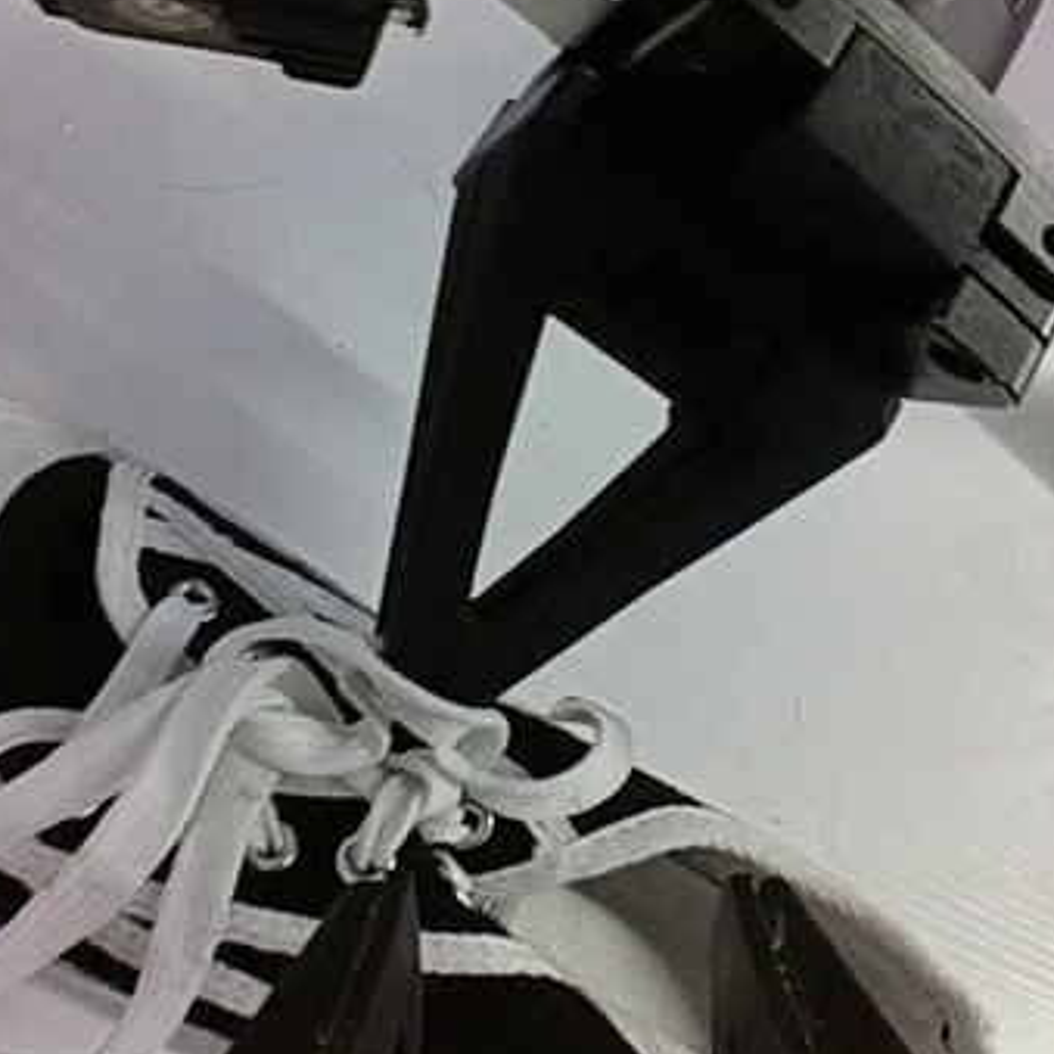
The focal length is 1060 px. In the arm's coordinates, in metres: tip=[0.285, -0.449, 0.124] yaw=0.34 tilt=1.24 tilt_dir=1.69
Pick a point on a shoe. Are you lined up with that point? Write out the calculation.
Shoe: at (63, 707)
Spot straight below the gripper: (250, 1013)
Gap right in the image ≈ -0.048 m
Gap up in the image ≈ 0.035 m
Image right, in the arm's axes = (cos(yaw), sin(yaw)) = (cos(0.34), sin(0.34)) = (0.943, 0.333)
Image up, in the arm's axes = (-sin(yaw), cos(yaw)) = (-0.333, 0.943)
Move = gap right × image right + gap up × image up = -0.048 × (0.943, 0.333) + 0.035 × (-0.333, 0.943) = (-0.057, 0.017) m
New position = tip + move = (0.285, -0.449) + (-0.057, 0.017) = (0.228, -0.432) m
Distance to move = √((-0.057)² + 0.017²) = 0.059 m
Lined up (within 0.02 m)? 0.059 ≥ 0.02, so no
